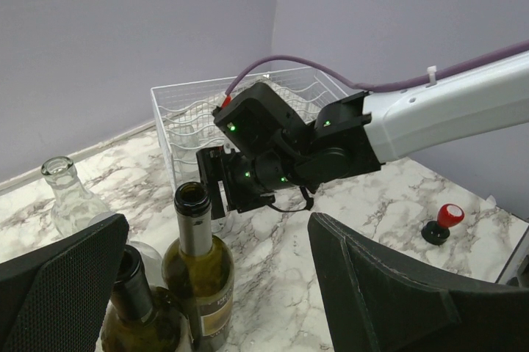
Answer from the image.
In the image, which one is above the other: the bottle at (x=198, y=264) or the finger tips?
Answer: the finger tips
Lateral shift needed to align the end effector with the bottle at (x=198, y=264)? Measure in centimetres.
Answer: 2.4 centimetres left
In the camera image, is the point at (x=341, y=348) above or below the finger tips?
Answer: below
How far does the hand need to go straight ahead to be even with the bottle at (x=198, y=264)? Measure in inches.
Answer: about 1.9 inches
